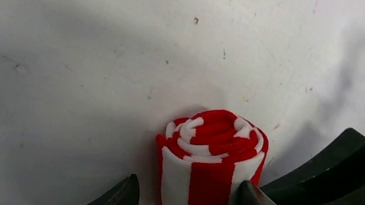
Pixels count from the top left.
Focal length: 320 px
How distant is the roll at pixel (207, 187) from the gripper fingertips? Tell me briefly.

The Euclidean distance from the gripper fingertips to the roll at pixel (207, 187) is 1.3 cm.

